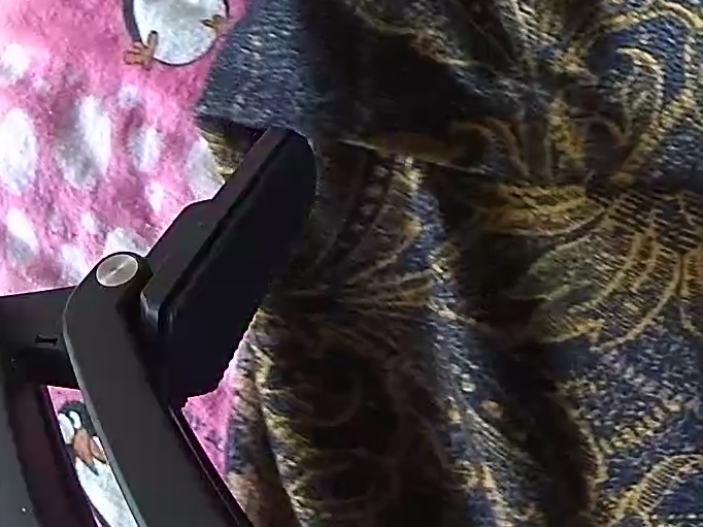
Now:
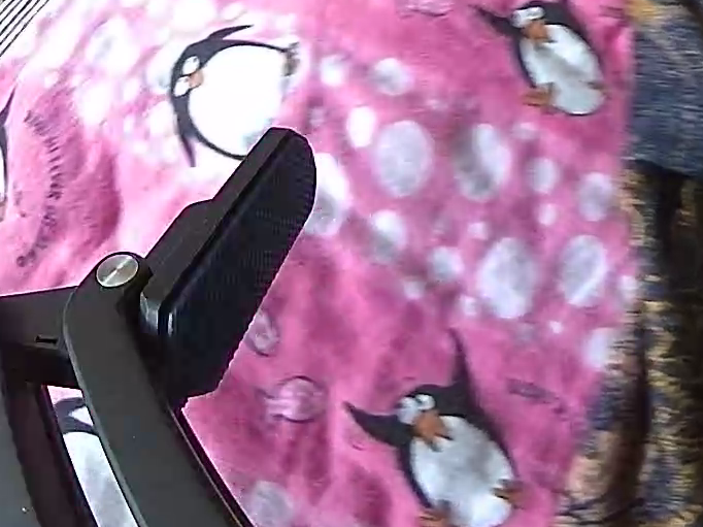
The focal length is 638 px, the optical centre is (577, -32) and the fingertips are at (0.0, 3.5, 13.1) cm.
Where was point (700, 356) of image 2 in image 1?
[329, 385]
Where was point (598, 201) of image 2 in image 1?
[208, 172]
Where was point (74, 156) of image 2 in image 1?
out of view
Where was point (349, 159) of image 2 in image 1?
out of view
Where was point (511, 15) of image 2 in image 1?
out of view
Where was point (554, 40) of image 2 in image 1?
out of view
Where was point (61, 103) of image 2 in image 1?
out of view
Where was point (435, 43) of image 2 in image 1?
[49, 16]
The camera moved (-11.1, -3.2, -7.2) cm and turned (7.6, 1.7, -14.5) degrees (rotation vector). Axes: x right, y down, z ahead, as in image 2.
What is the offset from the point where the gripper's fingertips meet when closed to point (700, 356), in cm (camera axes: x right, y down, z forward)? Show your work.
Same point in image 1: (329, 385)
Lens distortion: too large to triangulate
Estimated depth ≈ 16.1 cm
Right of the camera ≈ 3.6 cm
Down from the camera ≈ 11.5 cm
From the fingertips = (right, down, depth) - fingertips = (3.6, 11.5, 16.1) - (0.0, 3.5, 13.1) = (3.6, 8.0, 3.0) cm
Would the fingertips close on that exact spot? no
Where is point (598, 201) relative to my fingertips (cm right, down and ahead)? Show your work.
Same point in image 1: (208, 172)
Lens distortion: too large to triangulate
Estimated depth ≈ 19.4 cm
Right of the camera ≈ 0.7 cm
Down from the camera ≈ 7.4 cm
From the fingertips = (right, down, depth) - fingertips = (0.7, 7.4, 19.4) - (0.0, 3.5, 13.1) = (0.7, 3.9, 6.3) cm
Would the fingertips close on that exact spot? no
